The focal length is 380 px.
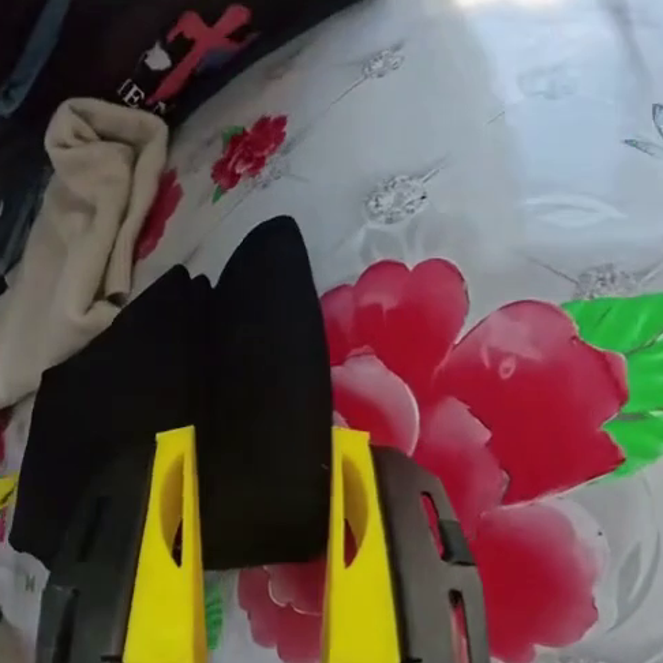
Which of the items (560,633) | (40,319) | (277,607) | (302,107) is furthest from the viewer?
(40,319)

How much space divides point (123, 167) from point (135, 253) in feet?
0.342

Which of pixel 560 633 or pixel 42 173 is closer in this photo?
pixel 560 633

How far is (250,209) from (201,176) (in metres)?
0.101

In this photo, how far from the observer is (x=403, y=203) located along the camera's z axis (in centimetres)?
19.9

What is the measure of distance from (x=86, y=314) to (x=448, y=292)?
30.0 centimetres

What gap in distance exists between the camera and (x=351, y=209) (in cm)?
21.6

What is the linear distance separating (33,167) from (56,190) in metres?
0.144

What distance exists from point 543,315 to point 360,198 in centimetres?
11.7

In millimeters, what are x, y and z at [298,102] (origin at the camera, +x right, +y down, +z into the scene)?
(-18, -183, 288)

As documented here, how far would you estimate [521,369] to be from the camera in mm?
139

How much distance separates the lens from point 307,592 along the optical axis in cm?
14.2

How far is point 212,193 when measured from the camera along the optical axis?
0.309 meters

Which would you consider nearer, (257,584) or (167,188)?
(257,584)

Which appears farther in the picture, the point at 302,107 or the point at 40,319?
the point at 40,319

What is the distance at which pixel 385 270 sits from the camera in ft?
0.619

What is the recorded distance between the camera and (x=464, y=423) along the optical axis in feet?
0.466

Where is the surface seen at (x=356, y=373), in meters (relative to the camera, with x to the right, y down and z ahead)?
(0.012, 0.018, 0.176)

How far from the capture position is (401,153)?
8.37 inches

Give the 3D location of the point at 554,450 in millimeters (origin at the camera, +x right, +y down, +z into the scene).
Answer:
(80, 36, 121)

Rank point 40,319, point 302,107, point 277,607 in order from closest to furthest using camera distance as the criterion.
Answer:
point 277,607 < point 302,107 < point 40,319

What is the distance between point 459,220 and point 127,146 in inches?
14.75

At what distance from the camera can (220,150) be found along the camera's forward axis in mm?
328
